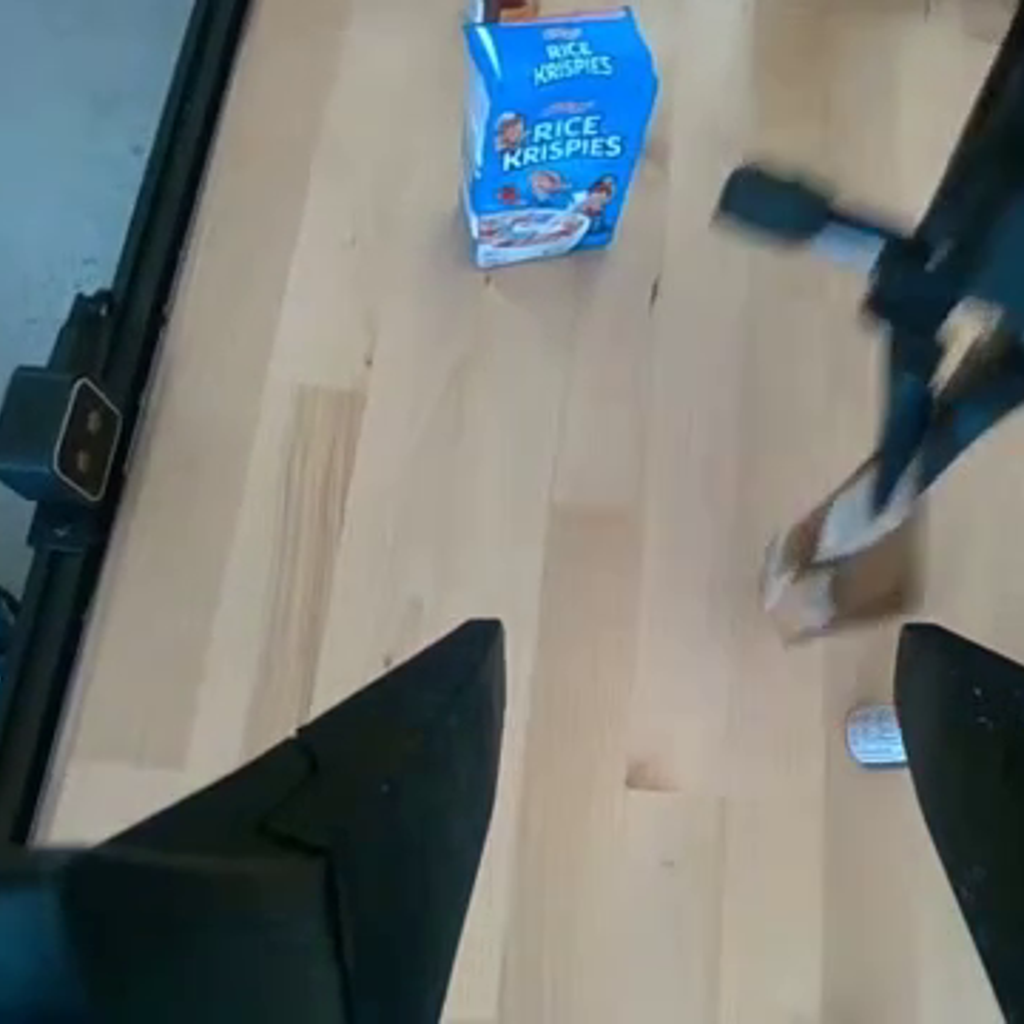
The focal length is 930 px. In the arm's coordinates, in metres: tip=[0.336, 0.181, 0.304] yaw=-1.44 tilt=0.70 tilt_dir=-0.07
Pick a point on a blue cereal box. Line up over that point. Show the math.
Blue cereal box: pixel (561, 69)
Where the gripper would land: (528, 775)
Gap right in the image ~ -0.004 m
Gap up in the image ~ 0.266 m
Image right, in the arm's axes = (cos(yaw), sin(yaw)) = (cos(-1.44), sin(-1.44)) = (0.130, -0.991)
Image up, in the arm's axes = (-sin(yaw), cos(yaw)) = (0.991, 0.130)
Move = gap right * image right + gap up * image up = -0.004 * (0.130, -0.991) + 0.266 * (0.991, 0.130) = (0.263, 0.039) m
Goal = tip + move = (0.336, 0.181) + (0.263, 0.039) = (0.599, 0.220) m
Length of the move = sqrt(0.263**2 + 0.039**2) = 0.266 m
Lined up to begin with (within 0.02 m)? 0.266 >= 0.02, so no
